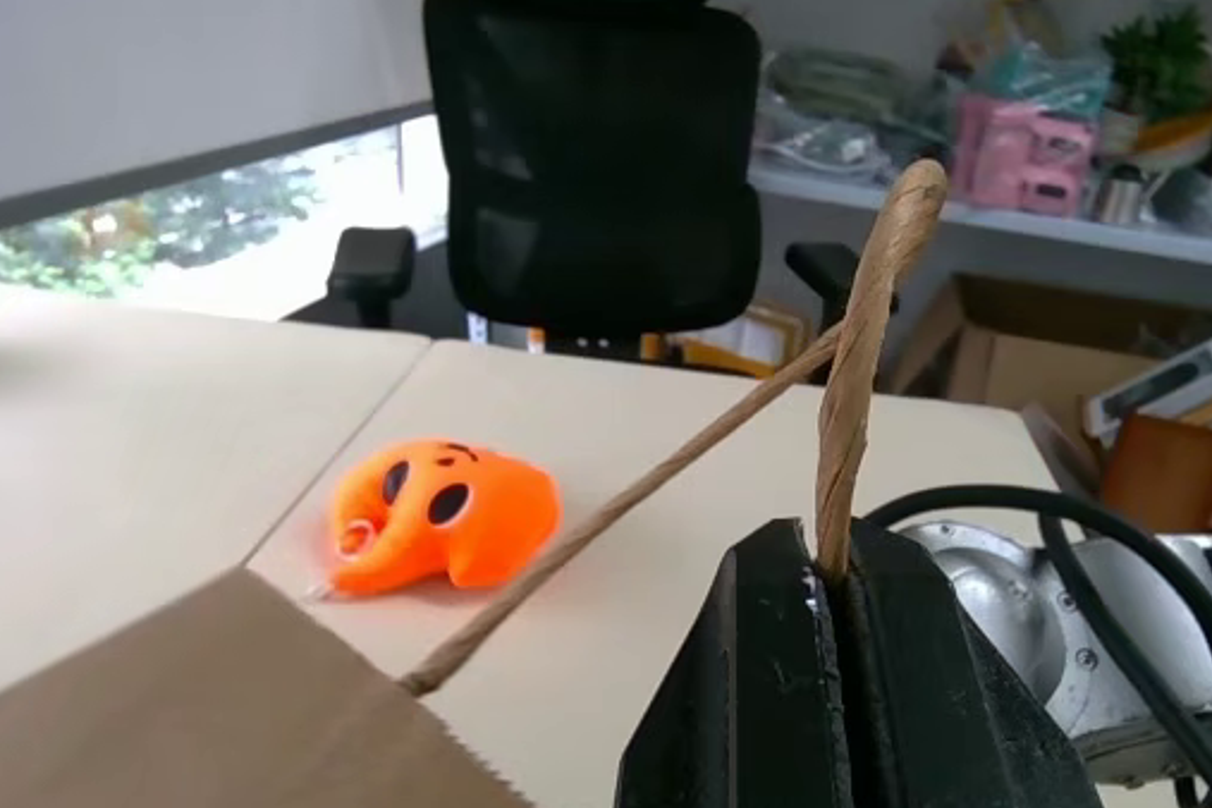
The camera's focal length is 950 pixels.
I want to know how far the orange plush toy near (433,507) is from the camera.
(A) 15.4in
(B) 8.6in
A
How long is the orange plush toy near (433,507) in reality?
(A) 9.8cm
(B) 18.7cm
A
